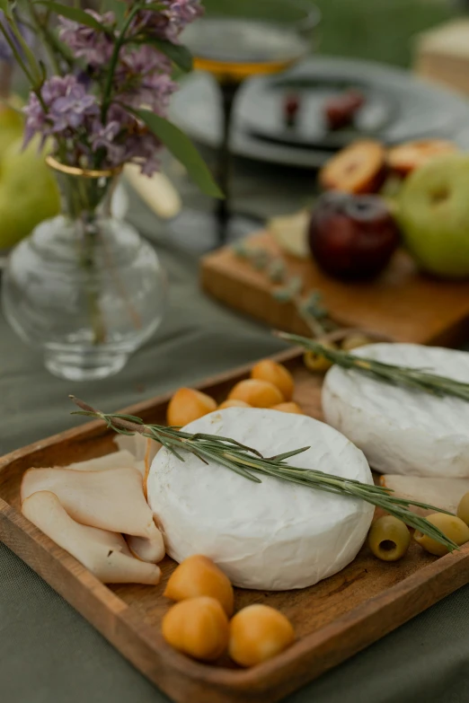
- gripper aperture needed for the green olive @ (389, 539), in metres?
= 0.021
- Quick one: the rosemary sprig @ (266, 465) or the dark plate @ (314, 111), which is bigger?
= rosemary sprig
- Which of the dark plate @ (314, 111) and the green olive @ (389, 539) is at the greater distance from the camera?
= dark plate
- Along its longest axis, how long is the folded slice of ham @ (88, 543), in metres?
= 0.074
